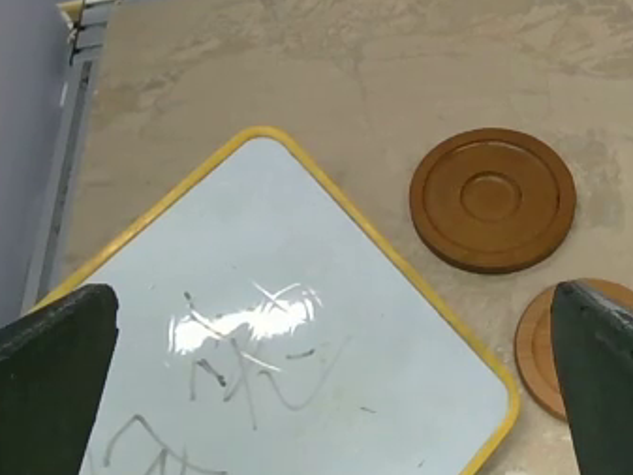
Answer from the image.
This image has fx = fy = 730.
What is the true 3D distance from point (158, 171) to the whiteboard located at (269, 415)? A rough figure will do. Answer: around 10 inches
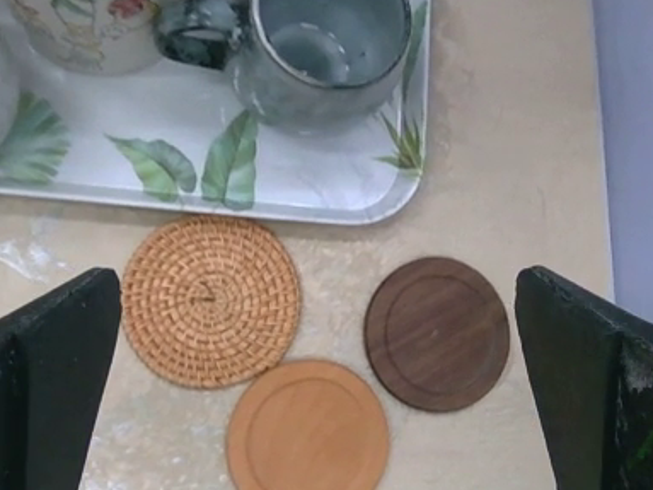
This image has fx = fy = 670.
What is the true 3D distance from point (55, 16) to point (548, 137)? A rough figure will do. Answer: around 12 inches
